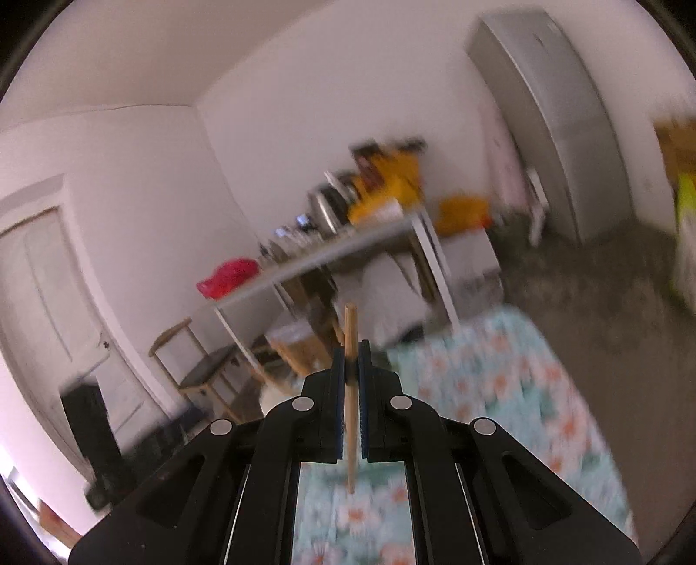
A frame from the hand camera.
<question>For the log: distance between the point at (187,255) and the point at (546,131)? Report lengths in meters. Return JSON.</question>
<answer>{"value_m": 2.59}</answer>
<question>Give me the range from the camera to the point at (243,334). Report lengths in meters. Return JSON.</question>
<answer>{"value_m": 1.99}</answer>
<question>Roughly how far is the point at (243,334) from the point at (302,68) in the actual scene? Report lengths in meters. Return JSON.</question>
<answer>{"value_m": 2.31}</answer>
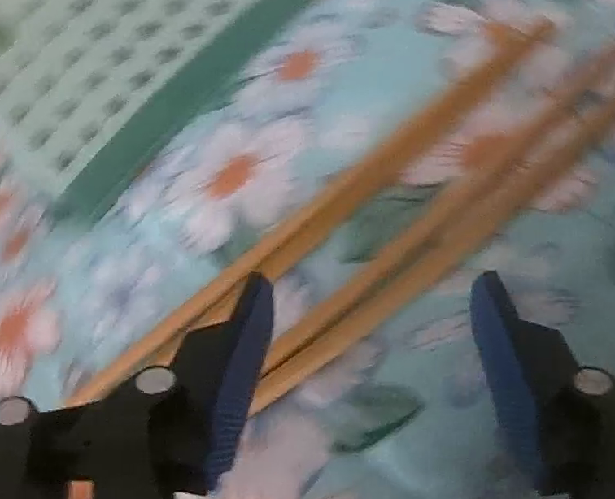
<question>For the log: distance between the point at (139,364) and the point at (231,180)? Report lengths in meters. Return JSON.</question>
<answer>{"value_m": 0.08}</answer>
<question>Give me the range from the camera to the point at (377,230). Report lengths in meters. Return JSON.</question>
<answer>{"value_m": 0.16}</answer>
<question>Roughly how far is the point at (169,250) from the point at (377,230) in the actual scene? Report lengths in meters. Return JSON.</question>
<answer>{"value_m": 0.09}</answer>
